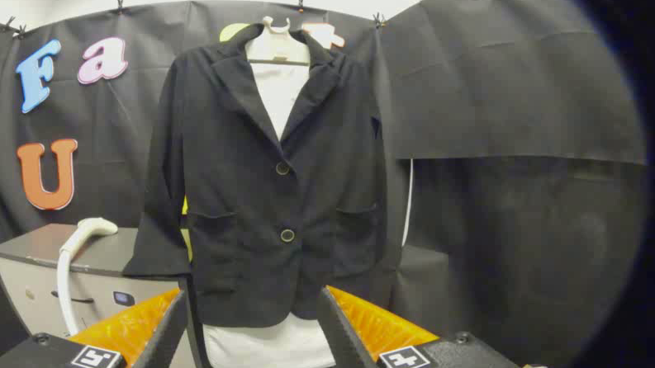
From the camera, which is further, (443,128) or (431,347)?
(443,128)

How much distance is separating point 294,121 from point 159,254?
1.217 feet

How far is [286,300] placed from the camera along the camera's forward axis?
406mm

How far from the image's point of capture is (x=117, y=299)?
0.342m

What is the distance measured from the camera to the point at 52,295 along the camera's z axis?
27.4 centimetres

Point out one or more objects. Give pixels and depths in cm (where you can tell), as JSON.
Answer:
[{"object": "grey cabinet", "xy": [52, 276], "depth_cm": 28.2}, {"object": "black jacket", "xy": [272, 193], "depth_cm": 43.4}, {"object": "under-garment", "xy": [267, 346], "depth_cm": 40.4}, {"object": "white hanger", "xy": [278, 40]}]

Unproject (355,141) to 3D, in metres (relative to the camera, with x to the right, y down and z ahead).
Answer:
(0.056, -0.092, 0.505)

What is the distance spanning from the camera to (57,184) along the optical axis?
59.9 centimetres

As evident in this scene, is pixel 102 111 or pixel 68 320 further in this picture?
pixel 102 111

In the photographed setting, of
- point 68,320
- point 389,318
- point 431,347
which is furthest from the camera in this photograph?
point 68,320

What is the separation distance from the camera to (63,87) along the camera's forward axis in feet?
1.815

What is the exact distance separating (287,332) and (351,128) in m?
0.455

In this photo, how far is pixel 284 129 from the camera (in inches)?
17.60

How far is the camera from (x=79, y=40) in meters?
0.540

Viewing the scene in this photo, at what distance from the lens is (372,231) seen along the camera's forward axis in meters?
0.519

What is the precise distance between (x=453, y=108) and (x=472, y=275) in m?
0.648

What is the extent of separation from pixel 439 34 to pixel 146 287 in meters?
1.197

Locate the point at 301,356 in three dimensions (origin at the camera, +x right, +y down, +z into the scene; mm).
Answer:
(-25, 399, 432)
